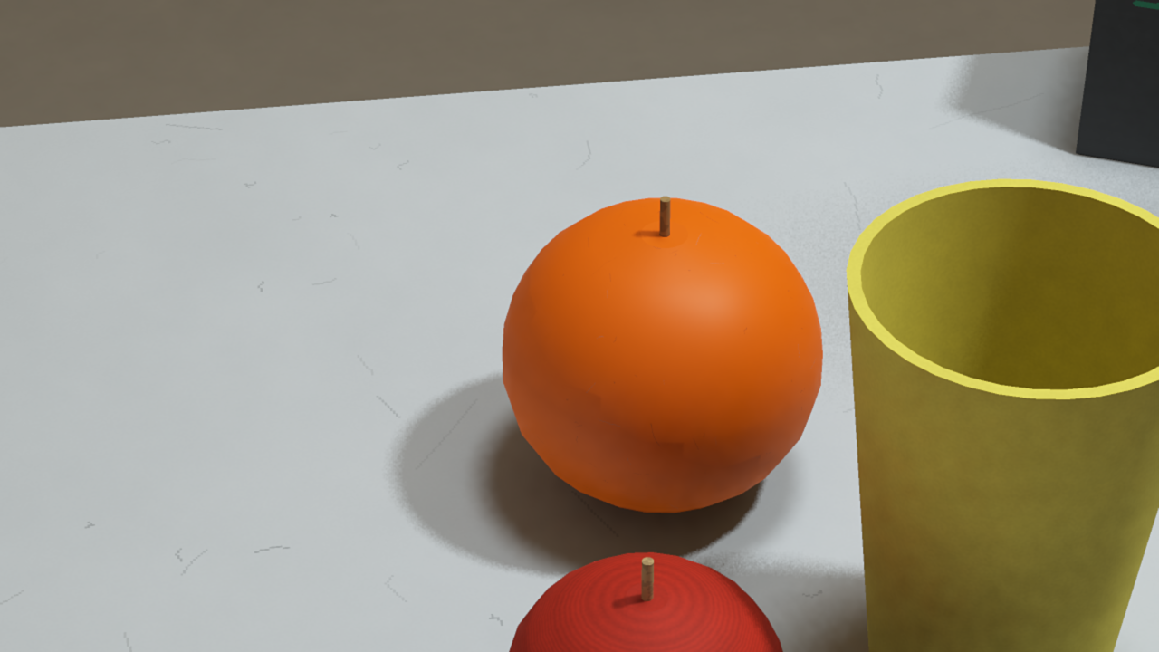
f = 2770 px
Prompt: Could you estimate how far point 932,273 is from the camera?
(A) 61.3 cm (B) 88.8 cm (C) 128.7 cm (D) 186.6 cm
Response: A

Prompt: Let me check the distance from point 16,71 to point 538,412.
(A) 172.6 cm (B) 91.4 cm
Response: A

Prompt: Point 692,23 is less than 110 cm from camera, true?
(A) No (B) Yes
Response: A

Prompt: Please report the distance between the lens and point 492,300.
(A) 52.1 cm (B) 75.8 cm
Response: B

